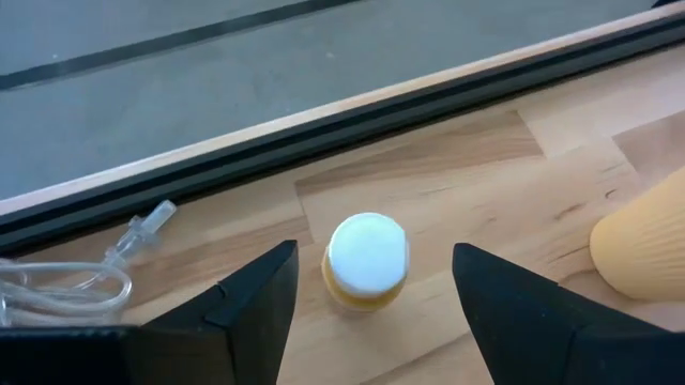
Q: lateral offset of the orange cup @ (642, 248) from the end effector's fingertips.
Right by 14.2 centimetres.
Tell me how much farther the gripper must advance to line up with the orange cup @ (642, 248).
~6.0 centimetres.
